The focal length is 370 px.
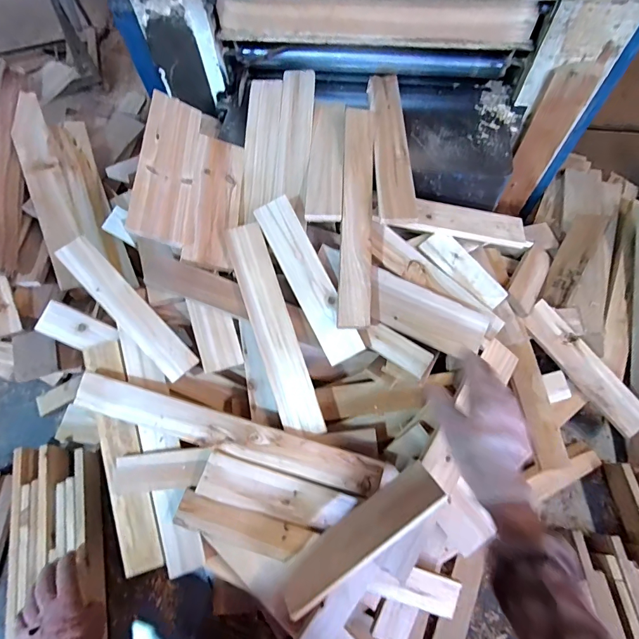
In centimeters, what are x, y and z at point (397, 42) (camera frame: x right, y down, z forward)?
(13.5, -47.8, 64.1)

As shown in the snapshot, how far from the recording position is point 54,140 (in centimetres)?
72.0

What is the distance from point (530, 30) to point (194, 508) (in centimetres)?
88.2

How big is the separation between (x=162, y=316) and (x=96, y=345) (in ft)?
0.329

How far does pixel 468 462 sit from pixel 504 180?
486 mm

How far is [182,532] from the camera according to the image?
517mm

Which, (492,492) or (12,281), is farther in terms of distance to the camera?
(12,281)

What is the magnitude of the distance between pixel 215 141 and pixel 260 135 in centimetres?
7.9

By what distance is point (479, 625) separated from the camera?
1.861 feet

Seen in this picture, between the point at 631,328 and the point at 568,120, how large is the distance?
0.412 metres

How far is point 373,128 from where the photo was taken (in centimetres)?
65.8

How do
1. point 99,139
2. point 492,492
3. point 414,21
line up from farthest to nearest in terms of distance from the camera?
point 99,139
point 414,21
point 492,492

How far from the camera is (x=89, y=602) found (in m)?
0.551

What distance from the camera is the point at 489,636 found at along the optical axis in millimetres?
559

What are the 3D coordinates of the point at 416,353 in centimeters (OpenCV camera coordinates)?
(14.9, 5.2, 56.8)

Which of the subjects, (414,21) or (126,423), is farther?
(414,21)

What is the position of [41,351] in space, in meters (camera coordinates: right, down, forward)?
(-0.477, 0.055, 0.638)

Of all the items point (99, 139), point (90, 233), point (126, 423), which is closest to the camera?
point (126, 423)

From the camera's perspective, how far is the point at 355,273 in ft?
1.872

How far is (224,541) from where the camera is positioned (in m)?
0.511

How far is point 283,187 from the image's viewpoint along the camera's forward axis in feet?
2.087

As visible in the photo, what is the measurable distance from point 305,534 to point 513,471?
28.7 centimetres
